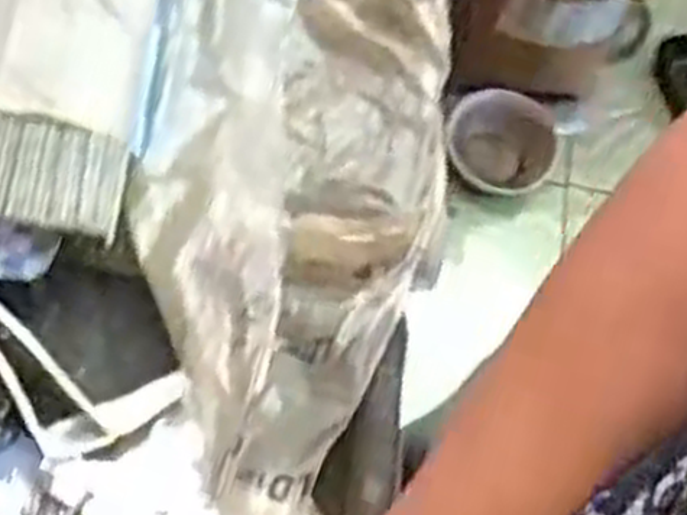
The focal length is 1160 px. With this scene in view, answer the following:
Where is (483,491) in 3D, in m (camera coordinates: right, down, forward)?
(0.054, 0.092, 0.477)

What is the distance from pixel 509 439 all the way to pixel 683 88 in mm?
1278

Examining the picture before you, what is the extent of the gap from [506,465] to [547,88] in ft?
3.88

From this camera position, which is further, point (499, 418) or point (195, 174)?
point (195, 174)

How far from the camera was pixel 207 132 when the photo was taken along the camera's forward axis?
682 mm

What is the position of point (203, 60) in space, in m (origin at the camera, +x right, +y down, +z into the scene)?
(-0.086, -0.121, 0.702)

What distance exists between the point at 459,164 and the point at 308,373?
0.93 meters

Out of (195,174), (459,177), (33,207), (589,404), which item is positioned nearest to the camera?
(589,404)

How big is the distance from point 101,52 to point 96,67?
1.1 cm

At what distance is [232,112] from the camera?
2.288 feet

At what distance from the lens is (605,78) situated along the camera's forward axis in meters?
1.62

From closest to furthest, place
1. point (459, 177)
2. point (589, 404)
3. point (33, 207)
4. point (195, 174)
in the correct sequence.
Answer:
point (589, 404) < point (33, 207) < point (195, 174) < point (459, 177)

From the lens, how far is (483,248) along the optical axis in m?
1.60

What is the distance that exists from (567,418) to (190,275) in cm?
24.8

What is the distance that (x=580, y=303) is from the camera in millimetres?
453

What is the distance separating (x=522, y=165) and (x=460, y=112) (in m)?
0.11

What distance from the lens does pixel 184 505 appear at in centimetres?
64.0

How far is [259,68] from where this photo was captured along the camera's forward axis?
723 millimetres

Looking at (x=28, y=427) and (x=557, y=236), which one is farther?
(x=557, y=236)

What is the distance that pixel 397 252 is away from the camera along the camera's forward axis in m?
0.65

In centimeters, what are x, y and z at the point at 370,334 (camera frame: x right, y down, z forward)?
(1.4, 4.1, 62.7)

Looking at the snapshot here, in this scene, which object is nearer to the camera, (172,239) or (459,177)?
(172,239)

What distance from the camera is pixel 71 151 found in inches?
24.59
